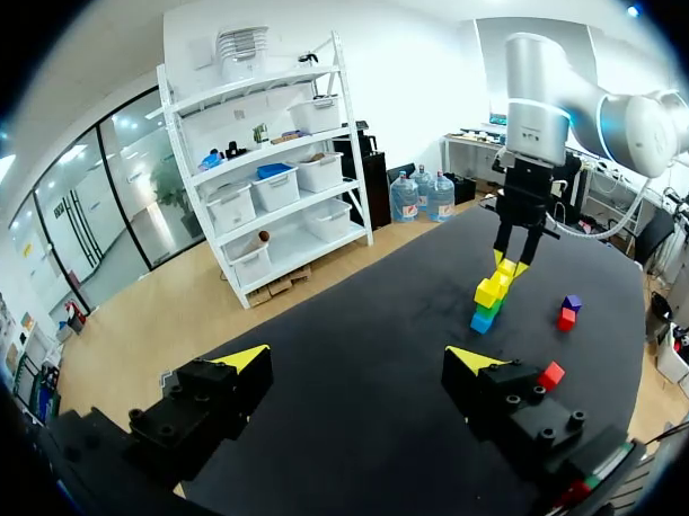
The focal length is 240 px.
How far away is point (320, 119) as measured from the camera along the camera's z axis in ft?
4.321

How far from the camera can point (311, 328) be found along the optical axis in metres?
0.426

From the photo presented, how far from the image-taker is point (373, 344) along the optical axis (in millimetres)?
376

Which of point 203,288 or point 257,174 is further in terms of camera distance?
point 203,288

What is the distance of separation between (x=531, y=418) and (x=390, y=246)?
1.843m

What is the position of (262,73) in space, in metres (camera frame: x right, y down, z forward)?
(-0.515, -1.119, 1.056)

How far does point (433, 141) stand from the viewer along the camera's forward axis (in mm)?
2499

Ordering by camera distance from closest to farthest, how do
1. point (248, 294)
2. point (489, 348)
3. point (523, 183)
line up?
point (523, 183) < point (489, 348) < point (248, 294)

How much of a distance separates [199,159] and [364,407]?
1816 mm

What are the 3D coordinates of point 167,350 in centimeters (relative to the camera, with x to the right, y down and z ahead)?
(-128.6, 65.5, 126.1)

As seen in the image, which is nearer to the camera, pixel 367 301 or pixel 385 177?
pixel 367 301

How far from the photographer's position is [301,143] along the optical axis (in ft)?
4.407

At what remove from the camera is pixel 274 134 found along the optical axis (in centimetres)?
162.1

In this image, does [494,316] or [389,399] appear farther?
[494,316]

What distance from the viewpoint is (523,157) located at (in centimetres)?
23.1

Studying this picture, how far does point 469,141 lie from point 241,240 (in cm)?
245.2

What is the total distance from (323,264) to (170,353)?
136.1cm

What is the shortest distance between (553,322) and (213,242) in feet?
5.064

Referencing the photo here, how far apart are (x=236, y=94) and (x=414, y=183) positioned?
1.632 m

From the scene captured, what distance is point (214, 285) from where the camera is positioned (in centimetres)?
183.4

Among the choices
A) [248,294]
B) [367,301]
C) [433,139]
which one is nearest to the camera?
[367,301]

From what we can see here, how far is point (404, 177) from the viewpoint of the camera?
6.634 ft

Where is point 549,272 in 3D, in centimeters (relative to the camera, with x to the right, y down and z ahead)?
(48.6, 3.1, 40.8)
